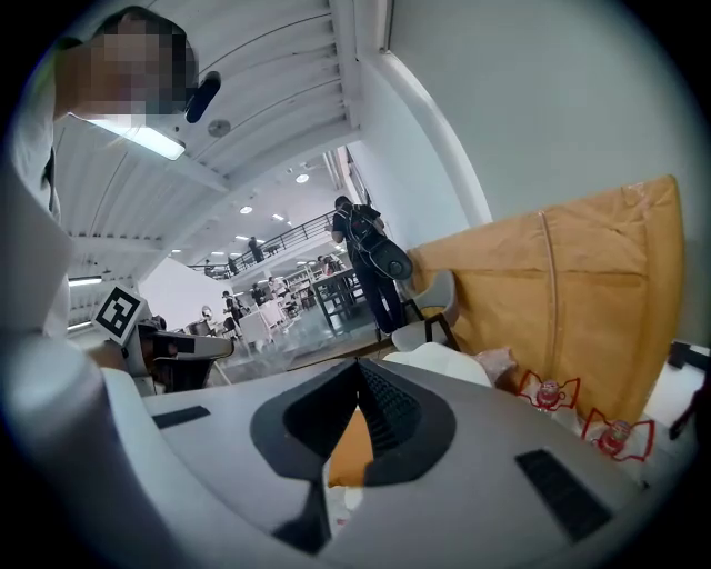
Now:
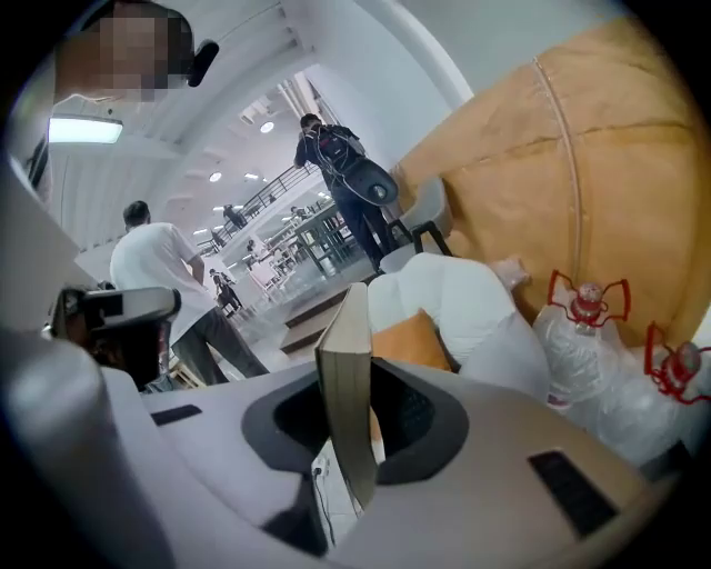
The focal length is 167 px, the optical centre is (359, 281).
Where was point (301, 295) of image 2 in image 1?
[306, 346]
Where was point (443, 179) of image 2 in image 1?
[454, 274]
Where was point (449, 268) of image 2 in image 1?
[452, 359]
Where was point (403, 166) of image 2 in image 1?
[420, 251]
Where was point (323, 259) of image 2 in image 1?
[333, 315]
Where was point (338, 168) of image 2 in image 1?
[365, 245]
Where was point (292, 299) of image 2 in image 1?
[296, 348]
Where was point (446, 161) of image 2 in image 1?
[458, 263]
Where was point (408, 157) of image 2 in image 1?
[425, 247]
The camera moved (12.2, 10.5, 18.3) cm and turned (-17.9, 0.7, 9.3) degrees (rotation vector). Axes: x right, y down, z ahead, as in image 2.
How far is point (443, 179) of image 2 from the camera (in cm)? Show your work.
In image 1: (454, 274)
Lens distortion: too large to triangulate
Estimated depth: about 81.0 cm
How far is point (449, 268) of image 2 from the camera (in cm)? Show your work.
In image 1: (452, 359)
Lens distortion: too large to triangulate
Estimated depth: about 50.5 cm
